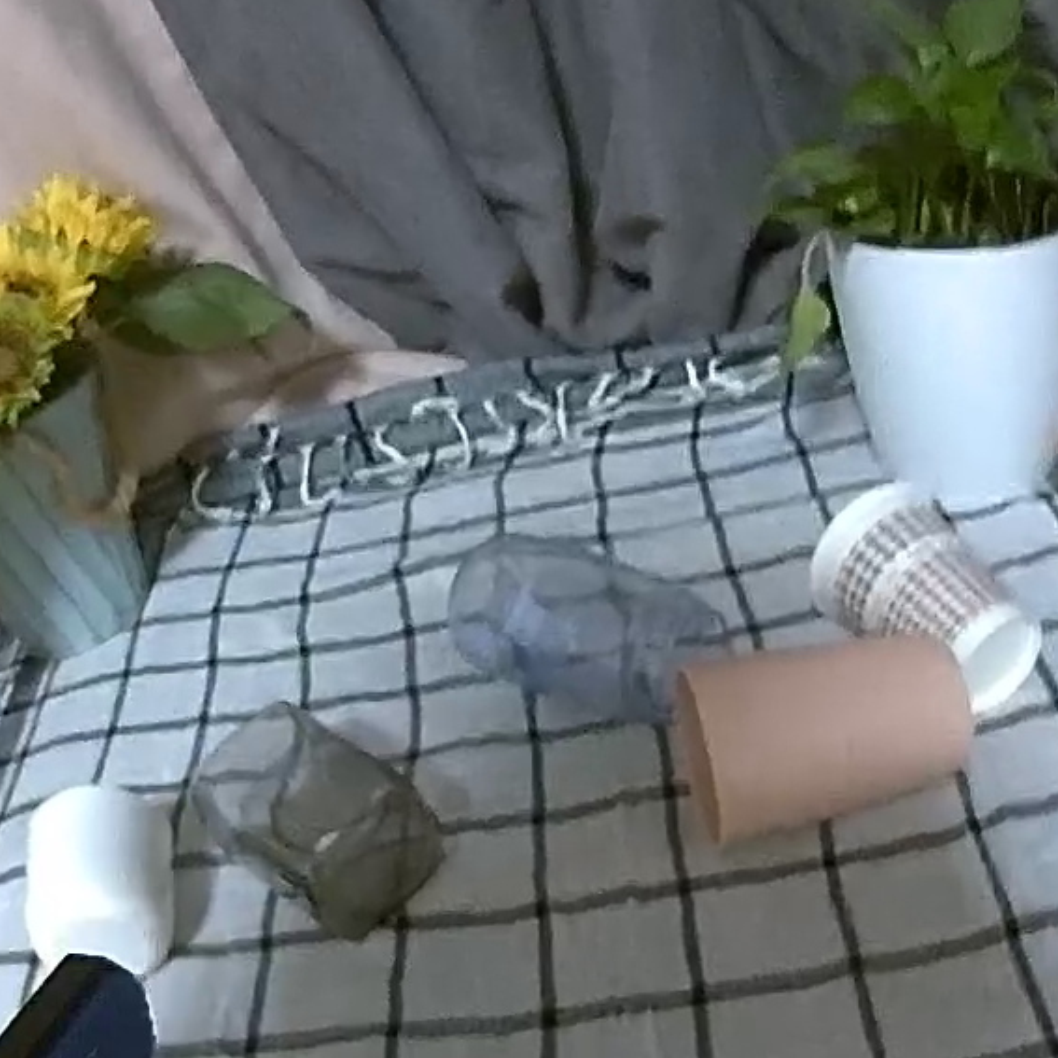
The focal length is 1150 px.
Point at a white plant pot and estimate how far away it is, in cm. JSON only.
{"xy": [960, 366], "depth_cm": 55.8}
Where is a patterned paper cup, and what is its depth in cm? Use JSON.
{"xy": [918, 579], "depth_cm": 47.8}
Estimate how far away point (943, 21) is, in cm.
55.9
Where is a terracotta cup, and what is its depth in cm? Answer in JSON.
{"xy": [823, 736], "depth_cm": 41.9}
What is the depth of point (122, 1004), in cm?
10.2
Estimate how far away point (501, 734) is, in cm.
53.4
